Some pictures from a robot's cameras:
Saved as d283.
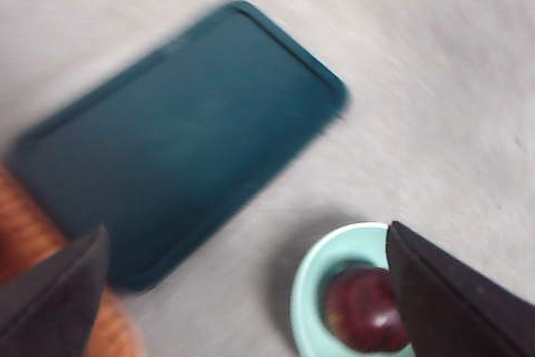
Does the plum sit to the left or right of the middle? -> right
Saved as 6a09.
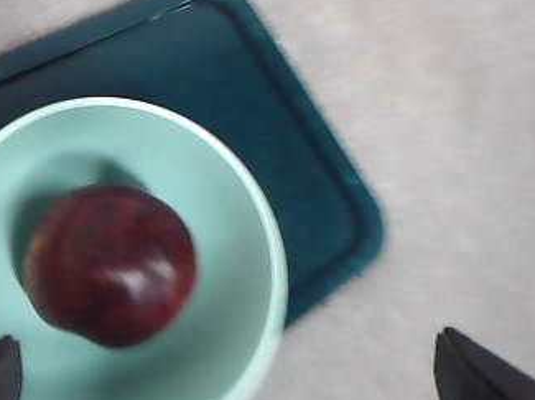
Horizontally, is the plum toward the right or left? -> left
